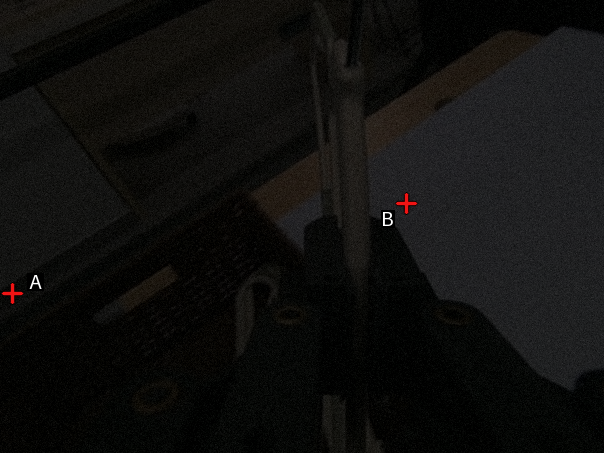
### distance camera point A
139.9 cm

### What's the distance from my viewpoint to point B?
48.4 cm

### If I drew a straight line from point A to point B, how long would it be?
147.0 cm

